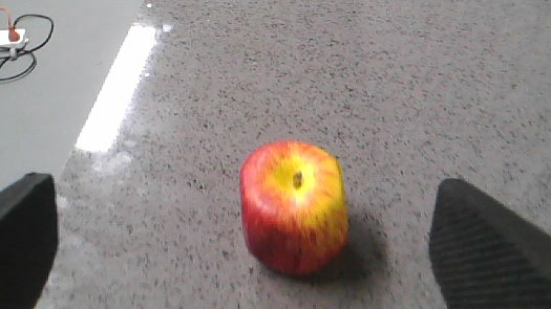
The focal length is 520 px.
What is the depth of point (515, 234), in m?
0.092
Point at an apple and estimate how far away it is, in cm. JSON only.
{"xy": [291, 184], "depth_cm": 29.6}
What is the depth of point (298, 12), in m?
0.541
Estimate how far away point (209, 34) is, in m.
0.510
